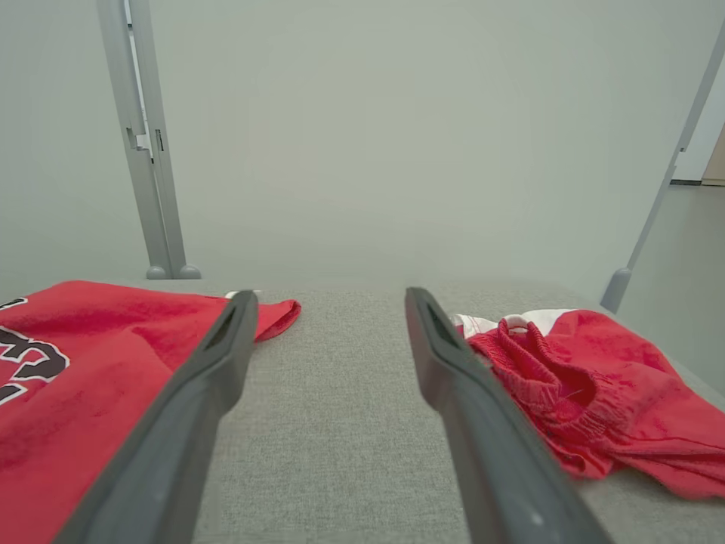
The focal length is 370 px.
Give me the range from the camera to the spot at pixel (381, 209). Report lengths in cm. Digits only.
Answer: 72.6
need distance the spot at pixel (280, 222) to the spot at pixel (148, 319)
Report lengths in cm. Digits only.
Answer: 41.6
Is the spot at pixel (280, 222) more remote from the camera than the spot at pixel (351, 466)?
Answer: yep
depth from camera for the spot at pixel (581, 337)
Report lengths in cm. Digits only.
Answer: 33.9
How far are the spot at pixel (381, 209) and the spot at pixel (420, 415) from each other? Report lengths in cm. Digits only.
Answer: 50.7
Along the viewing direction, how far away is the spot at pixel (148, 319)? Report lengths in cm. Digits only.
Answer: 31.4
Which is nearer in depth, the spot at pixel (458, 255) or the spot at pixel (420, 415)?
Answer: spot at pixel (420, 415)
